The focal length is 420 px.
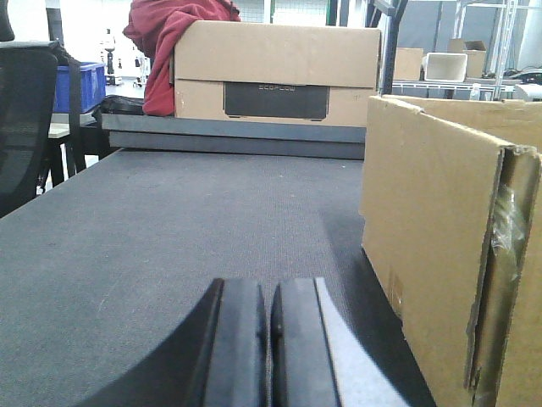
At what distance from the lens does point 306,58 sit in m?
0.925

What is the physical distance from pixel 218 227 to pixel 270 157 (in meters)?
0.406

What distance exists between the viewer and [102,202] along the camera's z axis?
64.9 cm

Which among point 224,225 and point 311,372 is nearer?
point 311,372

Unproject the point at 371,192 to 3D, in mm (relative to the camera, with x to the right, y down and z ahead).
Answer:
(127, 10, 477)

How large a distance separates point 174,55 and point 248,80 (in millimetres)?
173

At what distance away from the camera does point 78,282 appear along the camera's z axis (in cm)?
42.6

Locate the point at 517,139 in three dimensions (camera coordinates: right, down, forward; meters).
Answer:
(0.299, -0.052, 0.486)

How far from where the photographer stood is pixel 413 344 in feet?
1.104

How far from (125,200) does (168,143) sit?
32.1 centimetres

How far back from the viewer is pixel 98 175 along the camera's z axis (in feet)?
2.571

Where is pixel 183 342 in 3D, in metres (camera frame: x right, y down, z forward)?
(-0.014, 0.030, 0.078)

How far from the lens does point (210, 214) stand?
61.5cm

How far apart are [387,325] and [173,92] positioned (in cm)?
72.1

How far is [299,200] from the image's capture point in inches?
27.21

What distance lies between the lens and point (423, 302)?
0.310 metres

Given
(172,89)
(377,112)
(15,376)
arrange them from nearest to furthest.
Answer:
(15,376), (377,112), (172,89)

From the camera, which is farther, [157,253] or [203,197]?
[203,197]

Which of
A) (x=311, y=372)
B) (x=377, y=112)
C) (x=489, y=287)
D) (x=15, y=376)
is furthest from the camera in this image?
(x=377, y=112)

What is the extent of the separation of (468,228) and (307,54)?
0.757 metres

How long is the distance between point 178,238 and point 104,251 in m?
0.089

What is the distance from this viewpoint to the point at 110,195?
2.232ft

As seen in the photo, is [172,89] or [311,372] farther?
[172,89]
